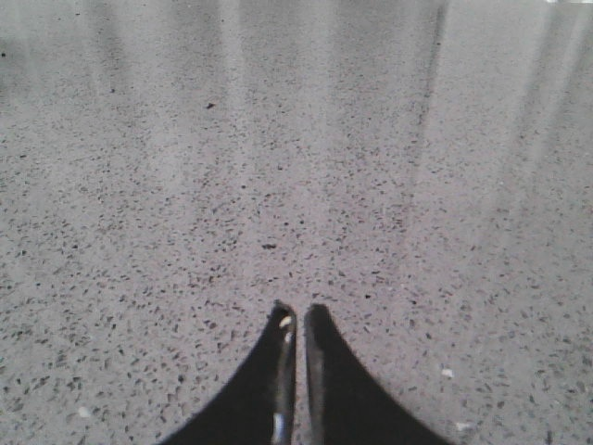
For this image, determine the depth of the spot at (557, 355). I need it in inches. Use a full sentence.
Seen from the camera, the spot at (557, 355) lies at a depth of 6.2 inches.

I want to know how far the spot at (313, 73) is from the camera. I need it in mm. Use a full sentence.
The spot at (313, 73) appears at a camera distance of 371 millimeters.

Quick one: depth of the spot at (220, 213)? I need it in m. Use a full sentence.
The spot at (220, 213) lies at roughly 0.222 meters from the camera.

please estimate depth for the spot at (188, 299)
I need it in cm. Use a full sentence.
The spot at (188, 299) is at a depth of 17.8 centimeters.

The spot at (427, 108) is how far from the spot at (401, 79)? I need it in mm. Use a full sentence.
The 3D distance between the spot at (401, 79) and the spot at (427, 108) comes to 55 millimeters.

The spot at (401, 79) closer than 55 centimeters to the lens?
yes

